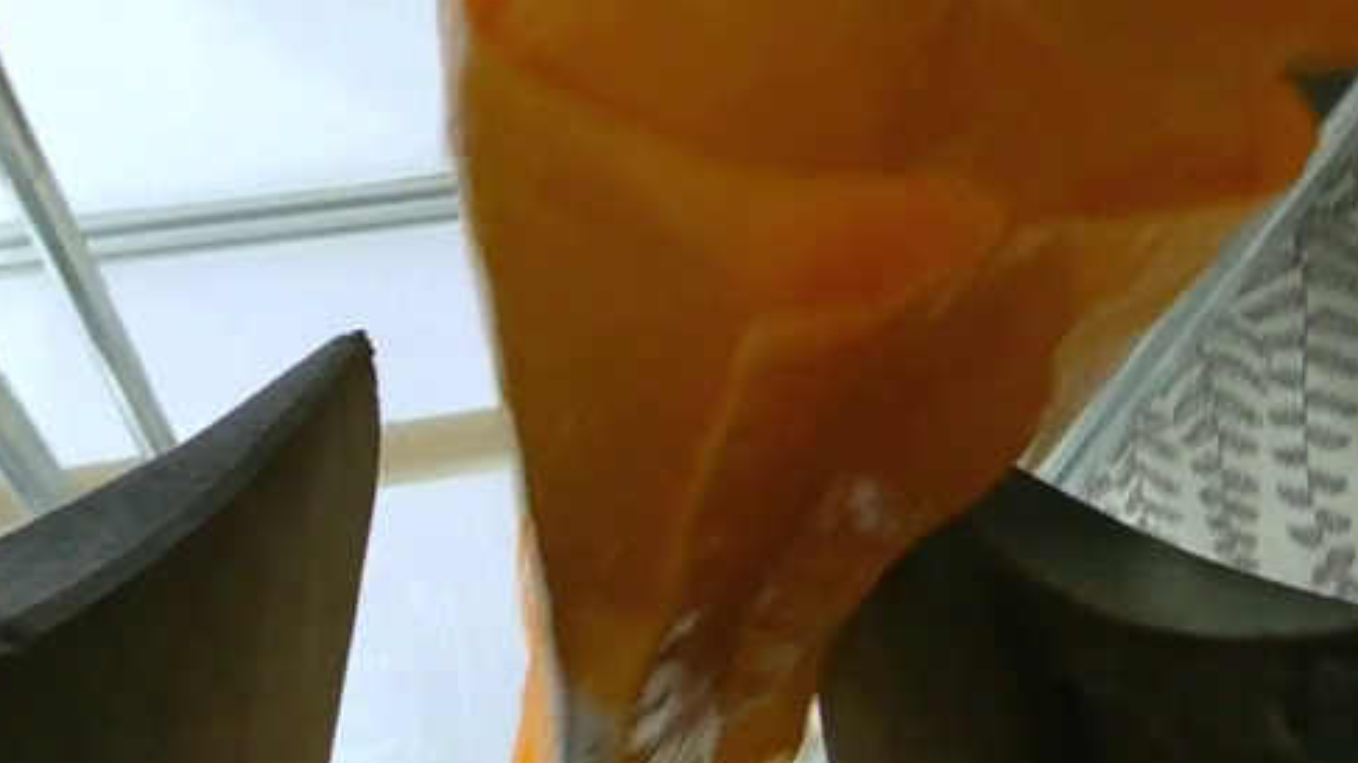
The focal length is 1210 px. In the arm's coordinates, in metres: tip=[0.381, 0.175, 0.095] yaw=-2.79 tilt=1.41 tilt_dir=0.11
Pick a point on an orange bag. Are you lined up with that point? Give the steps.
Orange bag: at (839, 90)
Spot straight below the gripper: (574, 363)
Error right in the image ≈ 0.052 m
Error up in the image ≈ 0.068 m
Image right, in the arm's axes = (cos(yaw), sin(yaw)) = (cos(-2.79), sin(-2.79)) = (-0.939, -0.344)
Image up, in the arm's axes = (-sin(yaw), cos(yaw)) = (0.344, -0.939)
Move = error right × image right + error up × image up = 0.052 × (-0.939, -0.344) + 0.068 × (0.344, -0.939) = (-0.025, -0.082) m
New position = tip + move = (0.381, 0.175) + (-0.025, -0.082) = (0.356, 0.093) m
Distance to move = √((-0.025)² + (-0.082)²) = 0.086 m
Lined up (within 0.02 m)? 0.086 ≥ 0.02, so no
